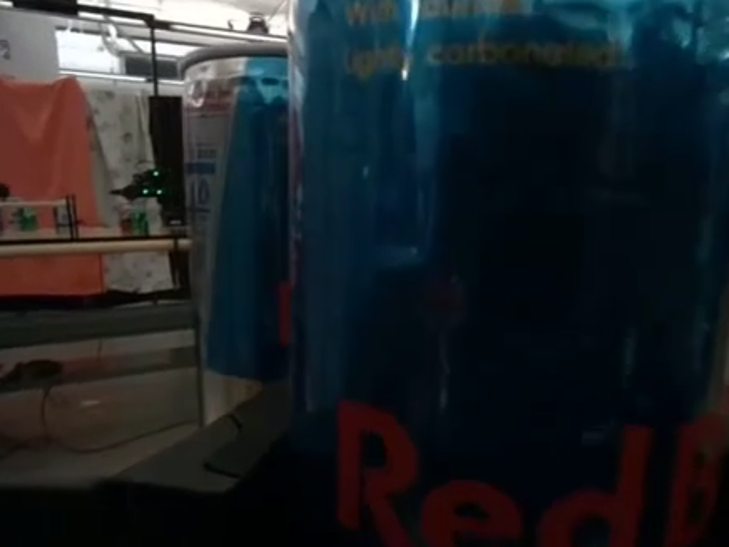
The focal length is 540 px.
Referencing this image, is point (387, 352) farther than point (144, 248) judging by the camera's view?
No

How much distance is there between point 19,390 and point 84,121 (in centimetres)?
215.6

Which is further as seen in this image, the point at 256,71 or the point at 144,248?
the point at 144,248

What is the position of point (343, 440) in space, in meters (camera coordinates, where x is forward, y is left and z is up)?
(0.064, 0.002, -0.020)

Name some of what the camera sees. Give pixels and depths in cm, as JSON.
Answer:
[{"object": "blue Red Bull can", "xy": [524, 275], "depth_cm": 5.4}]

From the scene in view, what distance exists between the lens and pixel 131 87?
3.855 metres

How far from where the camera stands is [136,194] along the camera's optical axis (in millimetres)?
2578

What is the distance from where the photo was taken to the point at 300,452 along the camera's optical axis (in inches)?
2.75

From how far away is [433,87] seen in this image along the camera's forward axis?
0.179 feet

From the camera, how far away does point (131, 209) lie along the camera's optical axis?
8.188 feet

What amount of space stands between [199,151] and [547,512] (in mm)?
104

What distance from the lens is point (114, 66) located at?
150.34 inches

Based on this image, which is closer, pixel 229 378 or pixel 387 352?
pixel 387 352

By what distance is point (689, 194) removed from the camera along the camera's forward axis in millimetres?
52

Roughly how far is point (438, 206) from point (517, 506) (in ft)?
0.111

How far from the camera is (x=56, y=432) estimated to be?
2.448 meters

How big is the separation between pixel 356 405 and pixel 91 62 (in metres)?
4.400

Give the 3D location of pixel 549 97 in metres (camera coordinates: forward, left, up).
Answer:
(0.052, -0.018, 0.017)
